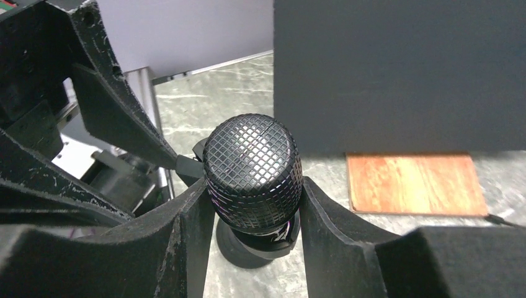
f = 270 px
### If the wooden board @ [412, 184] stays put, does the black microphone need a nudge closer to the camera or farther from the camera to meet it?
farther

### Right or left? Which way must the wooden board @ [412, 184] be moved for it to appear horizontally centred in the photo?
left

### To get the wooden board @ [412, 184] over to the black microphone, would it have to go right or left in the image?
left

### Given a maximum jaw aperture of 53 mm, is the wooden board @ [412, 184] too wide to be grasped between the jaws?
Yes

